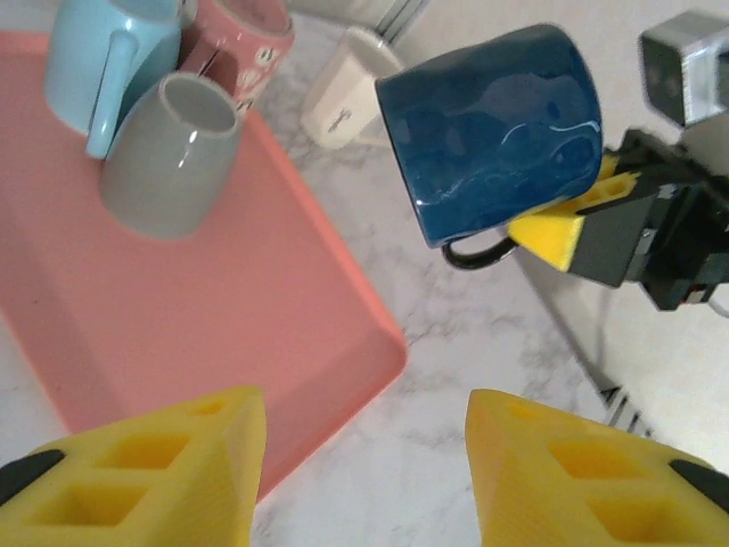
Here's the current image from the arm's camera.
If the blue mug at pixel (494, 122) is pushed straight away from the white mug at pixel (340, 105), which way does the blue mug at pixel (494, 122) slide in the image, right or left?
right
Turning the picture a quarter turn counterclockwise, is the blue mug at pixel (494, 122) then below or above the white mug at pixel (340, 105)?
above
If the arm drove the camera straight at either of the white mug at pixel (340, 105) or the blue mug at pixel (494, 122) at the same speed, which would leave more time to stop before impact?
the white mug
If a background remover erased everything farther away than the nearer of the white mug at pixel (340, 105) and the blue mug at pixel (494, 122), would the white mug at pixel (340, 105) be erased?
yes
